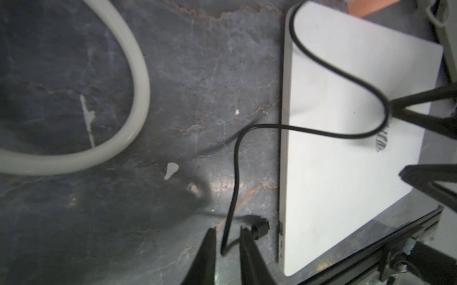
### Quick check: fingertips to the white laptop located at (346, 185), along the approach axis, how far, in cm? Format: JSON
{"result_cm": 7.2}

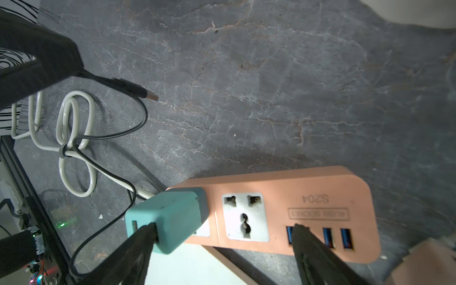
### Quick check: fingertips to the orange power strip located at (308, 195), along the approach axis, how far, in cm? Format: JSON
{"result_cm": 1.6}

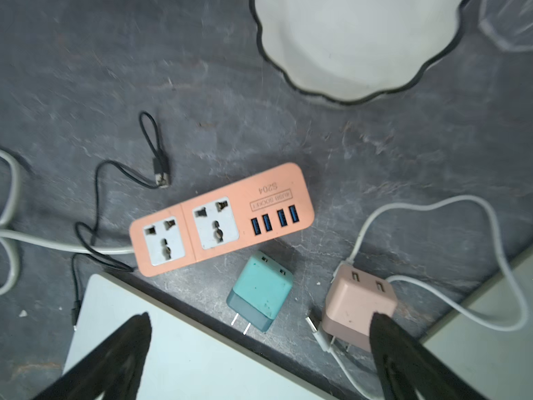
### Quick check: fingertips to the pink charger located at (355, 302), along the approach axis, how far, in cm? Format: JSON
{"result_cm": 5.4}

